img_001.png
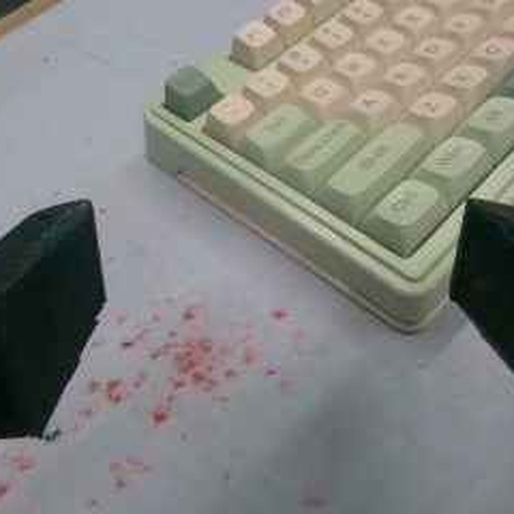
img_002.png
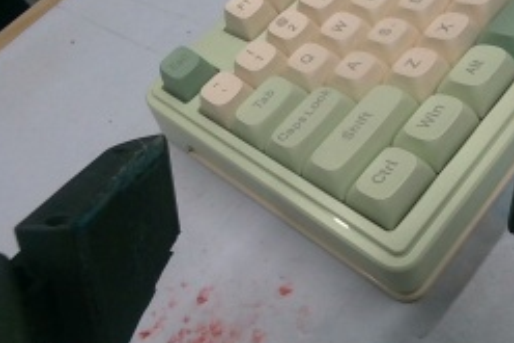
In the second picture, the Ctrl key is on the right.
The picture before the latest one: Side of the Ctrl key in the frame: right.
